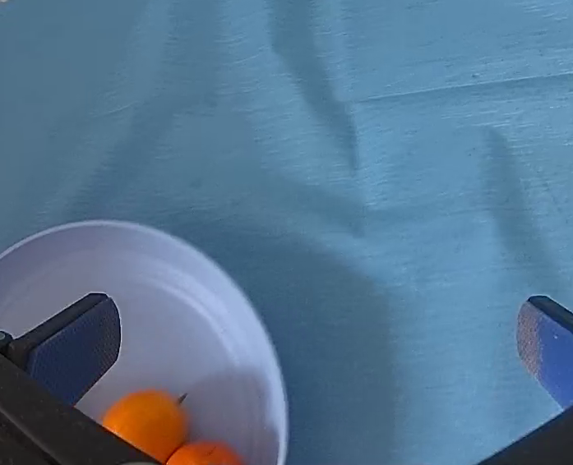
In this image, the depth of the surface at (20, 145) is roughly 0.36 metres.
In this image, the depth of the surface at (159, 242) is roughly 0.29 metres.
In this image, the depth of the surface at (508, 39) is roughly 0.32 metres.
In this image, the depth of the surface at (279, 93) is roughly 0.34 metres.
